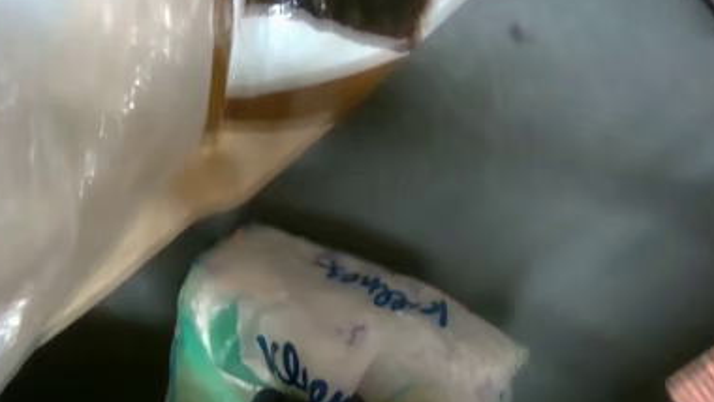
What depth would a depth sensor at the camera report for the spot at column 64, row 278, in millimetres? Digits only.
Answer: 110
Estimate depth: the spot at column 2, row 339. Measure in millimetres. Digits only.
Answer: 112
For this image, is the spot at column 359, row 220 less than 60 mm away from the camera? Answer yes or no.
Answer: no
How far does the spot at column 168, row 250 lie from the point of view of this shot, in millimetres? Digits only.
Answer: 112
What is the distance between the spot at column 359, row 220 and the spot at column 307, row 188, measured point to point, in millimetres? Digits only.
Answer: 12
i need the depth for the spot at column 307, row 188
Measure in millimetres. Digits only.
Answer: 109
Camera distance of the spot at column 566, row 25, in millimetres? Digits only.
Answer: 103
